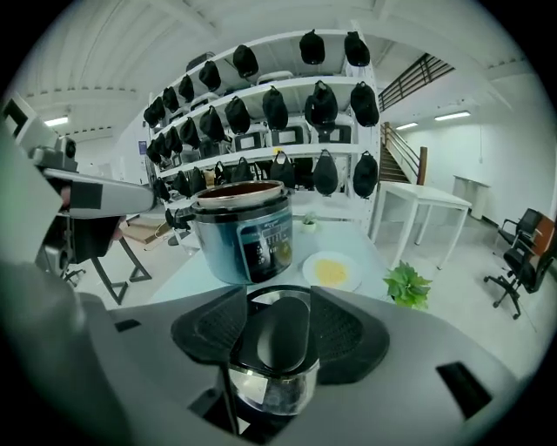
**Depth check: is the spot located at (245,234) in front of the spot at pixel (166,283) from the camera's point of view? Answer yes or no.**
Yes

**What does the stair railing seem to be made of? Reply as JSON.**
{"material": "wood"}

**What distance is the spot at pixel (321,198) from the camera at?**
1096 millimetres

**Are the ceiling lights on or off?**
The ceiling lights are on.

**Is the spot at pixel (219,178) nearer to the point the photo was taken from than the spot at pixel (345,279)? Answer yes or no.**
No

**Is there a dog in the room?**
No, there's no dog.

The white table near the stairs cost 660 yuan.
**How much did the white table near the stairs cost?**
It cost 660 yuan.

